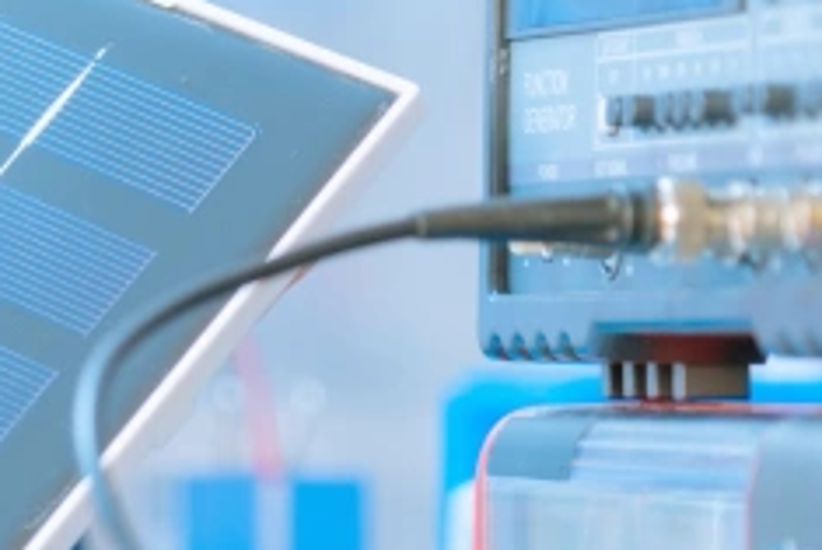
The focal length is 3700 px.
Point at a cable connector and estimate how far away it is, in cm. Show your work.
Position in the image: (554, 222)
Endpoints: (411, 222), (659, 222)
Size in the image = 659 - 411 = 248 px
True size ~ 4.2 cm
Distance = focal length * true size / size in the image = 3700 * 4.2 / 248 = 62.7 cm
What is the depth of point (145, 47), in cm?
70.7
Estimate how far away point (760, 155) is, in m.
0.619
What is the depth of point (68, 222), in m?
0.689
